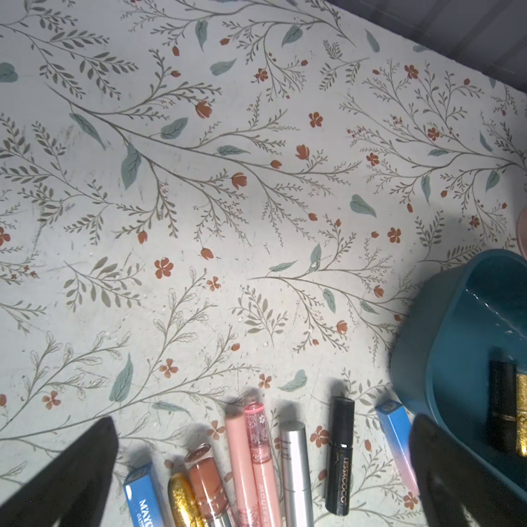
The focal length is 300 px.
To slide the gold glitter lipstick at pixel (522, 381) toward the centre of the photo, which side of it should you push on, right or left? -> right
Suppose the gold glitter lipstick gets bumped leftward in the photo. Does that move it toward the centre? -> yes
